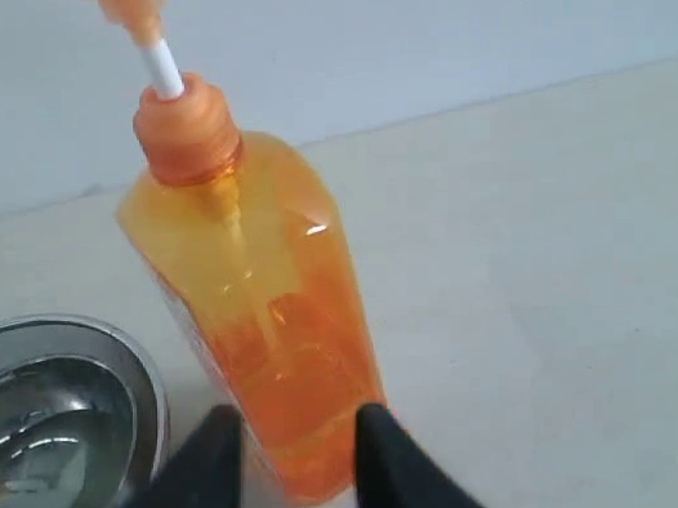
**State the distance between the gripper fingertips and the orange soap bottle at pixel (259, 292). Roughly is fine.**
12 cm

